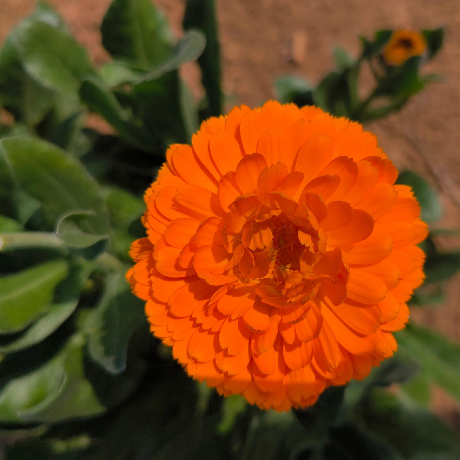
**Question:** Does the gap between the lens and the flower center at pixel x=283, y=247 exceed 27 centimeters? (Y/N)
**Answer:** N.

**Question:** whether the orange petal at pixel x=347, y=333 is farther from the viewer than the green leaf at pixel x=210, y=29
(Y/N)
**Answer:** N.

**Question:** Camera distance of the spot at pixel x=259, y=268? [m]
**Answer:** I'd estimate 0.128 meters.

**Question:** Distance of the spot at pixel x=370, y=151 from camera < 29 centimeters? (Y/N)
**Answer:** Y.

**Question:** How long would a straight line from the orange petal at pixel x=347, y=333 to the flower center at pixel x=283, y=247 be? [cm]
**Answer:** Looks like 2.7 centimeters.

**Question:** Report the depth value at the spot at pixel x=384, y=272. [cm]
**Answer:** I'd say 12.1 centimeters.

